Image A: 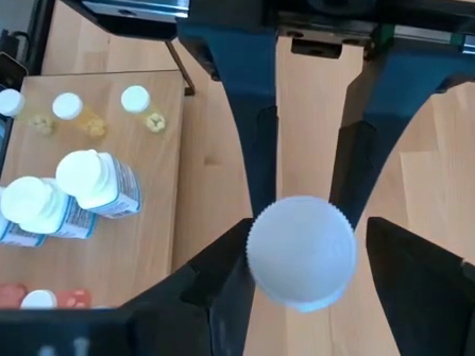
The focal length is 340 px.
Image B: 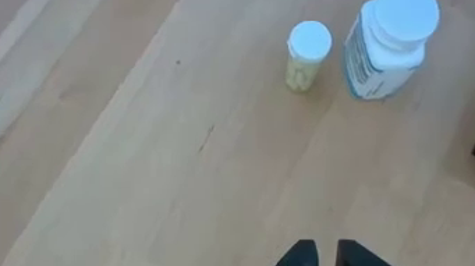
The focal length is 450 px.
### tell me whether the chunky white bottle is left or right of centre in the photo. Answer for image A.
left

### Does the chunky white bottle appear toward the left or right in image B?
right

